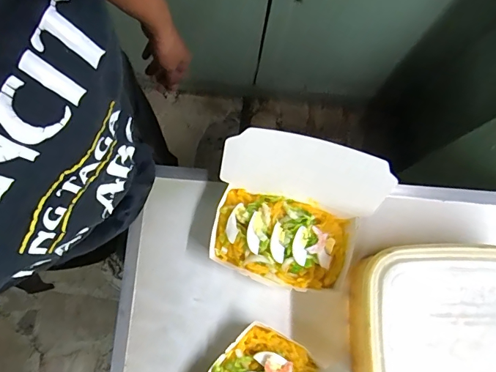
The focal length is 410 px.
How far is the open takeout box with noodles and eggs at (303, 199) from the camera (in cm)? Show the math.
Endpoints: (225, 141), (397, 185)
Real span ≈ 22.0 cm
Span in the image = sqrt((397 - 225)^2 + (185 - 141)^2) = 178 px
Depth = focal length * real span / span in the image = 410 * 22.0 / 178 = 50.7 cm
